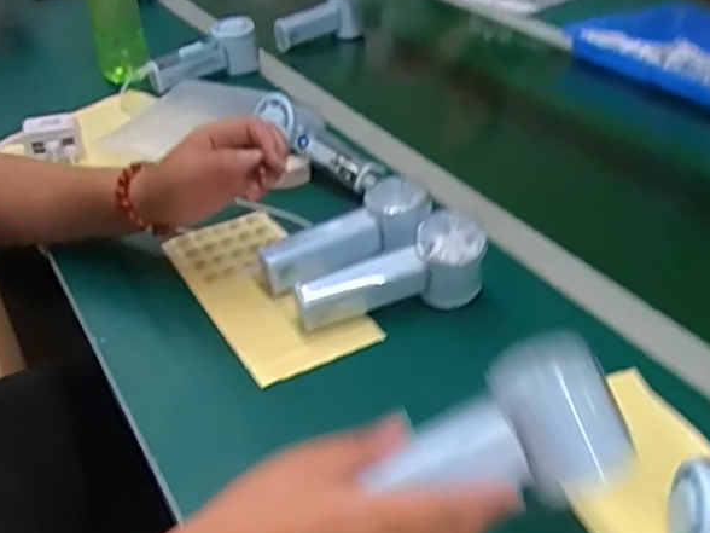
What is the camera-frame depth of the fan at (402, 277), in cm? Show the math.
Edges: (306, 330), (484, 233)
Physical size across the view ≈ 15.9 cm
Apparent size = √((484 - 306)² + (330 - 233)²) = 203 px
Focal length ≈ 740 px
Distance = focal length × physical size / apparent size = 740 × 15.9 / 203 = 58.0 cm
